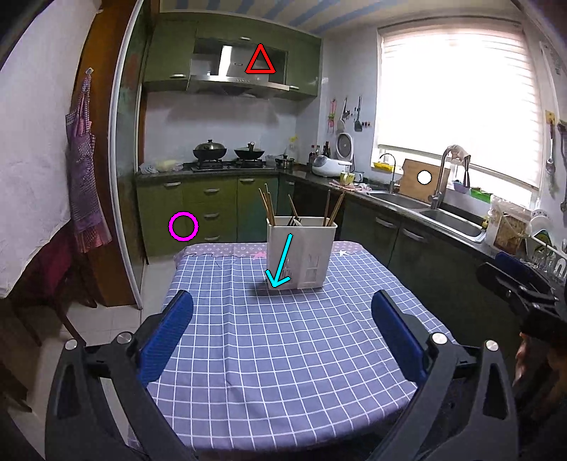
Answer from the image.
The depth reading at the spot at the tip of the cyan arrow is 0.48 m.
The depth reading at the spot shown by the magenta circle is 1.74 m.
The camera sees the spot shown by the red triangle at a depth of 1.82 m.
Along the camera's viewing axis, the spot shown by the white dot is 1.25 m out.
